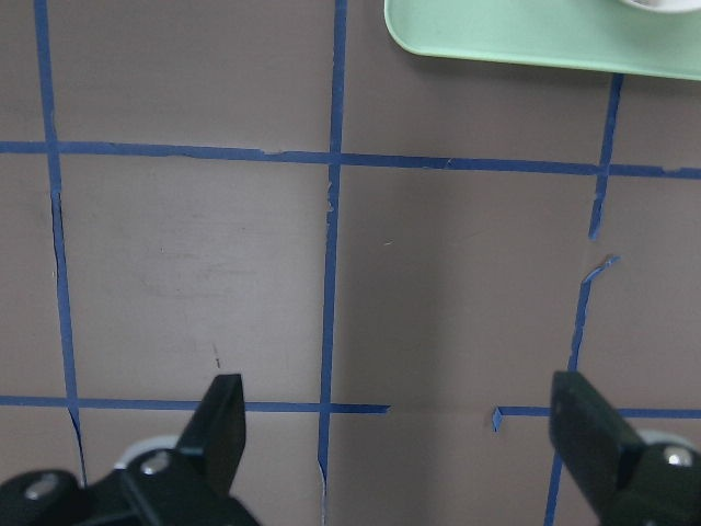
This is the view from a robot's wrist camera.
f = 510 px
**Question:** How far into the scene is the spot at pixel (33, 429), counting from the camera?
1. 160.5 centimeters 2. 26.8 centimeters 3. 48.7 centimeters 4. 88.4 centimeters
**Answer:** 3.

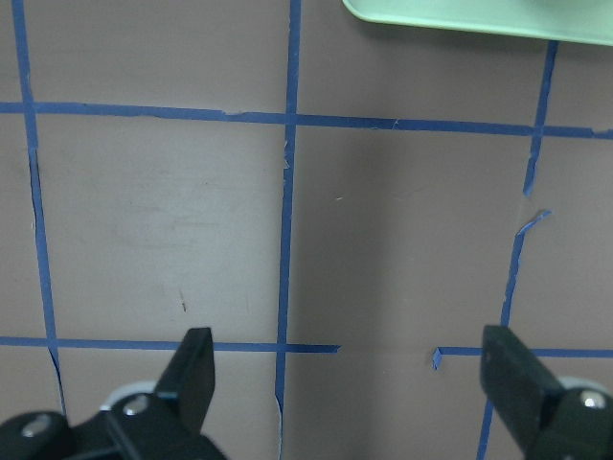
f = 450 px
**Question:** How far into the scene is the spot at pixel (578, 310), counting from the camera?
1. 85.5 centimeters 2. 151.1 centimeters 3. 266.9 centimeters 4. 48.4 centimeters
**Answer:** 4.

